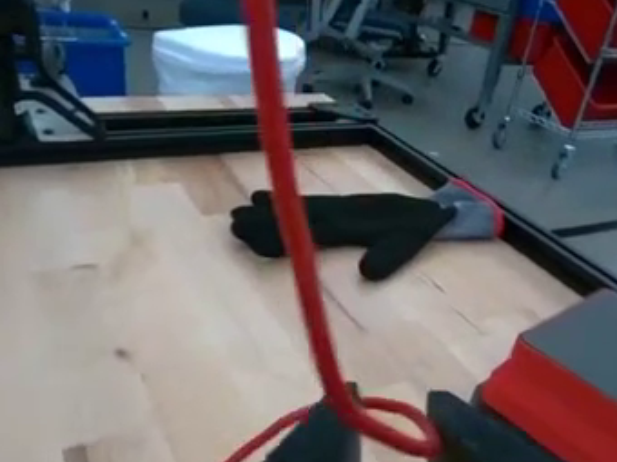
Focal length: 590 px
The approach depth from the fingertips to the black glove is about 360 mm.
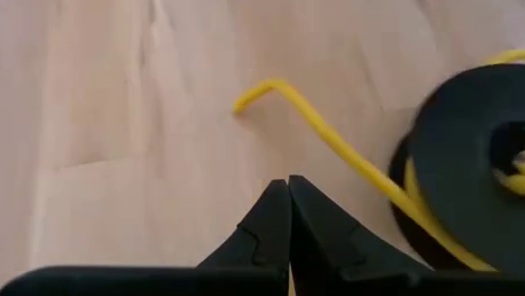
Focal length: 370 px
The approach depth from the fingertips to the black spool at x=510, y=109 is about 14 mm.
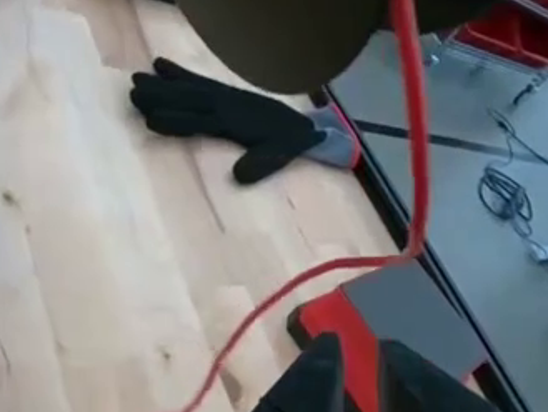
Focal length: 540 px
The approach depth from the fingertips to the black glove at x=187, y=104 is about 362 mm.
